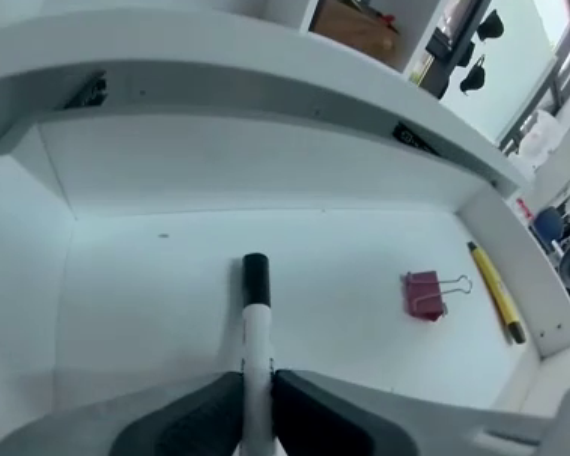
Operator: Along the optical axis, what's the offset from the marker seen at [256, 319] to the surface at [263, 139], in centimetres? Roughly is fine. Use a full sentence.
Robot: The surface at [263, 139] sits deeper in the scene than the marker seen at [256, 319], by 3 cm.
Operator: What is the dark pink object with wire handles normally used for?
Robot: It is a binder clip, used for holding sheets of paper together.
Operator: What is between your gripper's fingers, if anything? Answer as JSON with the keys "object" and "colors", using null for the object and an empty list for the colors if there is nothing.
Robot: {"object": "marker", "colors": ["white", "black"]}
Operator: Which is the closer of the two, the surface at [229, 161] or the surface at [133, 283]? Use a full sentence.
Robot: Between the surface at [229, 161] and the surface at [133, 283], the one that comes first in depth is the surface at [133, 283].
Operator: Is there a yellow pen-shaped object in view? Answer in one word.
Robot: Yes
